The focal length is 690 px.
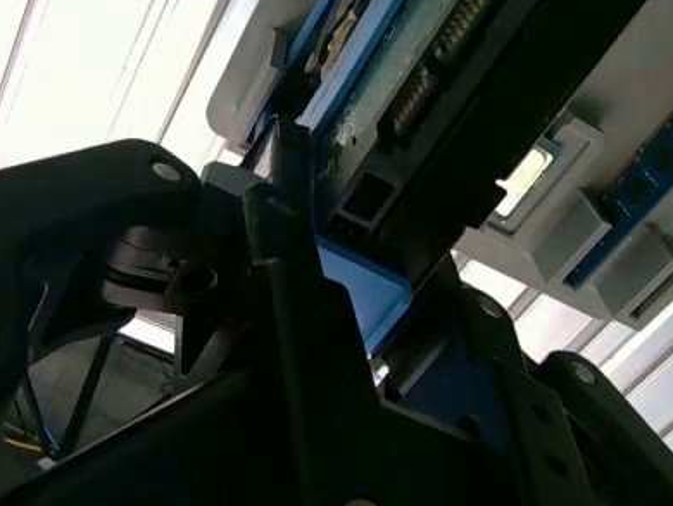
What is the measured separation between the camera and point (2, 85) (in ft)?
0.84

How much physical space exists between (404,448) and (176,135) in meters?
0.21

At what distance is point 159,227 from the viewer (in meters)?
0.10

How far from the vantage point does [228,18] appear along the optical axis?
0.807ft

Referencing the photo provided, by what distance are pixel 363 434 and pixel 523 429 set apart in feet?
0.09

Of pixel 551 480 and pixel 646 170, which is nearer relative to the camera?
pixel 551 480

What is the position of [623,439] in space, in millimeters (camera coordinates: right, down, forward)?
(44, 29, 109)

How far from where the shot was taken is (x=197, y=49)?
25.2 cm

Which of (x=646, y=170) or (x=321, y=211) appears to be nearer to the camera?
(x=321, y=211)

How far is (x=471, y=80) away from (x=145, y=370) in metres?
1.43

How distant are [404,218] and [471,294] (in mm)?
24

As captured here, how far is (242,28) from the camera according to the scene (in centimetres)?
24.7

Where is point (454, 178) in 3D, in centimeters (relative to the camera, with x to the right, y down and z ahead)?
(1.9, -1.2, 11.0)

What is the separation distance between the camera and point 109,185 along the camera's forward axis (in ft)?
0.32

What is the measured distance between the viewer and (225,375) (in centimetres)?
8.5

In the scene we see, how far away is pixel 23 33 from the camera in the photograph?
246 millimetres

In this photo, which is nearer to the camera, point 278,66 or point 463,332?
point 463,332

